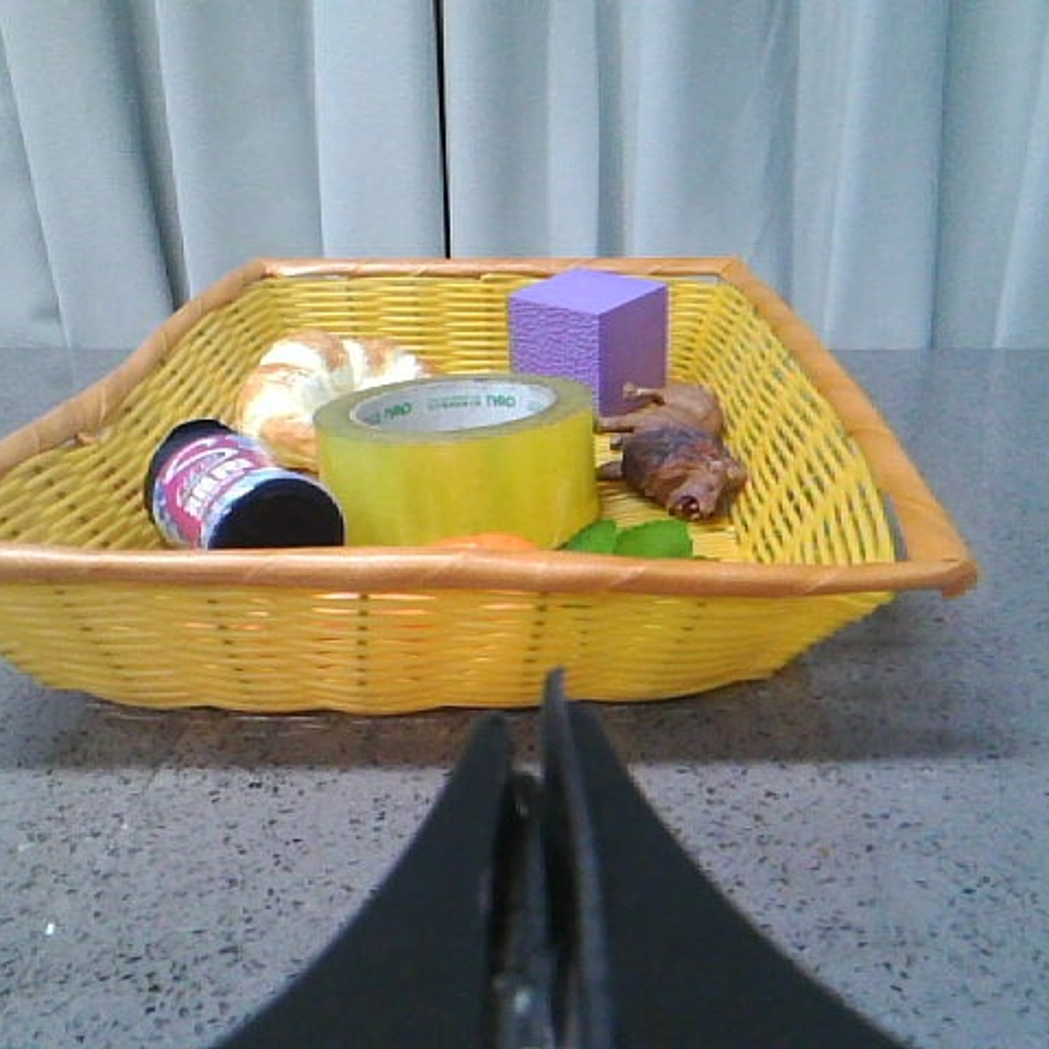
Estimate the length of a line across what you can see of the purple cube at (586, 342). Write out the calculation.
Real size ≈ 8.1 cm
Endpoints: (511, 340), (668, 345)
Size in pixels = √((668 − 511)² + (345 − 340)²) = 157 px
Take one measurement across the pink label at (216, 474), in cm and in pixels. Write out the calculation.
Real size ≈ 4.4 cm
Endpoints: (160, 528), (252, 441)
Size in pixels = √((252 − 160)² + (528 − 441)²) = 127 px
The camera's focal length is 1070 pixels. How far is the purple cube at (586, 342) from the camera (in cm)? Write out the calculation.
Distance = focal length × real size / size in pixels = 1070 × 8.1 / 157 = 55.2 cm
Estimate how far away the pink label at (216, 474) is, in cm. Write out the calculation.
Distance = focal length × real size / size in pixels = 1070 × 4.4 / 127 = 37.1 cm
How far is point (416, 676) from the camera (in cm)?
29.4
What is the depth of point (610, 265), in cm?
61.0
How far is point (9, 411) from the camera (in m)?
0.632
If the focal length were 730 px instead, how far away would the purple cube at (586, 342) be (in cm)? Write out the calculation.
Distance = focal length × real size / size in pixels = 730 × 8.1 / 157 = 37.7 cm
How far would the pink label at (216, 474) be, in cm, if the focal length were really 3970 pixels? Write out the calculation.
Distance = focal length × real size / size in pixels = 3970 × 4.4 / 127 = 137.5 cm
